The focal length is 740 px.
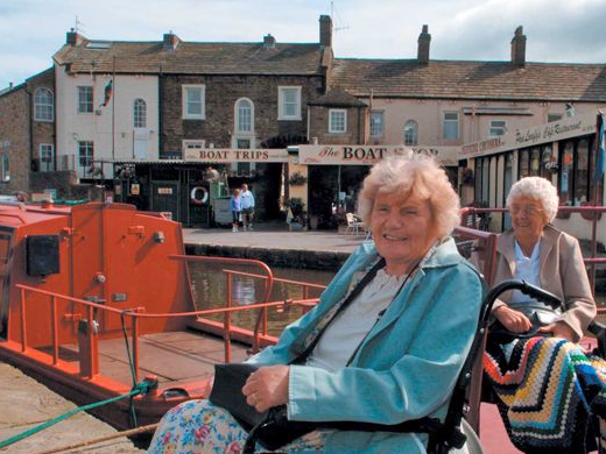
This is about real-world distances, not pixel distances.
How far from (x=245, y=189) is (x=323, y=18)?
14369 millimetres

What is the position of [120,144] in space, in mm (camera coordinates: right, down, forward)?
(-8555, -3880, 36113)

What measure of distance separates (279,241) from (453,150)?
1075 cm

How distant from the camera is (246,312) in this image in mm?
12588

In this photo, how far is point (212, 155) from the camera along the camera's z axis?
93.7ft

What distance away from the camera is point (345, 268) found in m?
2.65

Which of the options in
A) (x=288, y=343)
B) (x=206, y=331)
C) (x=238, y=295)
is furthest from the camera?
(x=238, y=295)

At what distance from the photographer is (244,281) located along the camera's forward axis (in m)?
16.5

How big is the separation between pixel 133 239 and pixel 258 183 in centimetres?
2296

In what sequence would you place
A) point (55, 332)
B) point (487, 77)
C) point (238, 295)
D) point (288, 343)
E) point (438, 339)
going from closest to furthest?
point (438, 339) → point (288, 343) → point (55, 332) → point (238, 295) → point (487, 77)

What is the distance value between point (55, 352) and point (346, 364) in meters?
4.82

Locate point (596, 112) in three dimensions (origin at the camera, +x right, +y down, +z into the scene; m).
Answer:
(6.41, -2.53, 15.63)

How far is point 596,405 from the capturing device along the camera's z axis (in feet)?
7.03

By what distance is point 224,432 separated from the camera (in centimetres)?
228

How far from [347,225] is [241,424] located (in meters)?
22.2

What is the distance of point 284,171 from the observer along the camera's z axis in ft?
97.0

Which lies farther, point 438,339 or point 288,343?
point 288,343

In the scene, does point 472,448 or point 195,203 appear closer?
point 472,448

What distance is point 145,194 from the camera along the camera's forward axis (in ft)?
87.0

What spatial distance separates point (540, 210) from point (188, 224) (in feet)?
78.1

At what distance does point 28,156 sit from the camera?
37956mm

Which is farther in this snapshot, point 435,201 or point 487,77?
point 487,77

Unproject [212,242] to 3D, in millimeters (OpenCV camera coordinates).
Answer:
(-2382, 423, 20047)
